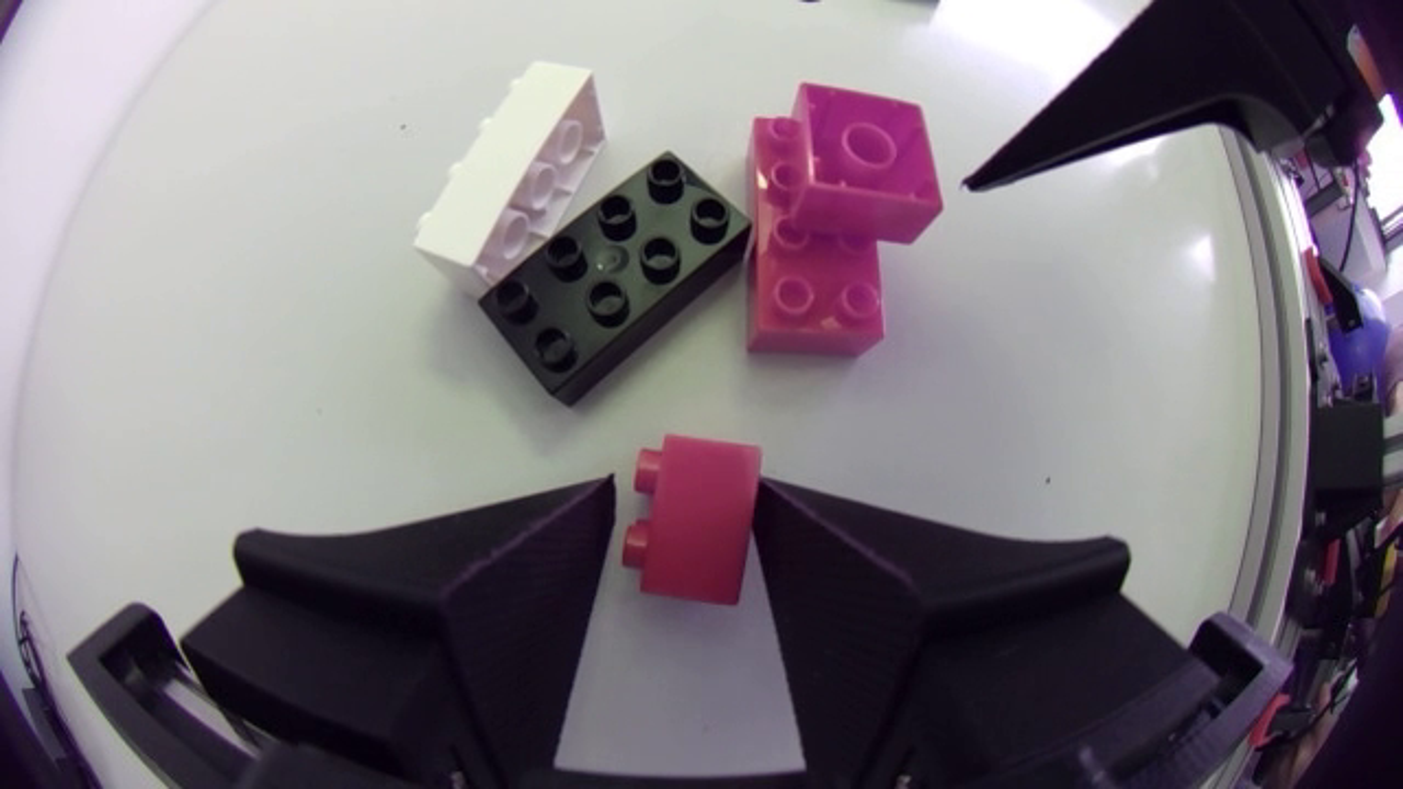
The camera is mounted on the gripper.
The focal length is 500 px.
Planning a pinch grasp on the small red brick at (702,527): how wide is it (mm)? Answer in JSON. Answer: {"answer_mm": 19}
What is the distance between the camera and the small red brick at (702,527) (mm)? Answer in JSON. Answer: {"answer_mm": 88}
